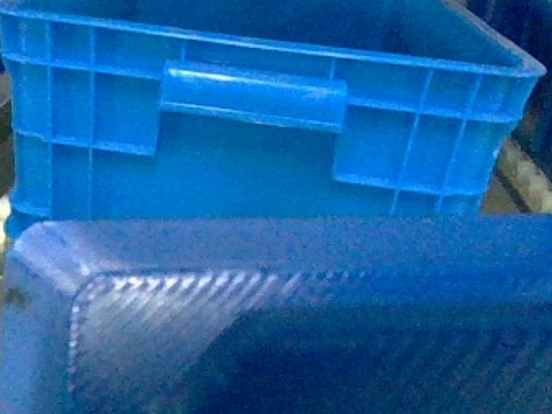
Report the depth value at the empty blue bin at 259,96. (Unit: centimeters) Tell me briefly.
About 37.2 centimetres from the camera.
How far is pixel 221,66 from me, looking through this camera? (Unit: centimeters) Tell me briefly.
Maybe 37.1 centimetres.
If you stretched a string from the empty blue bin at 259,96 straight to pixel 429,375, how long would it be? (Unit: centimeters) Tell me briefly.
Around 28.5 centimetres.
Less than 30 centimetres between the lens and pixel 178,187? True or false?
False.
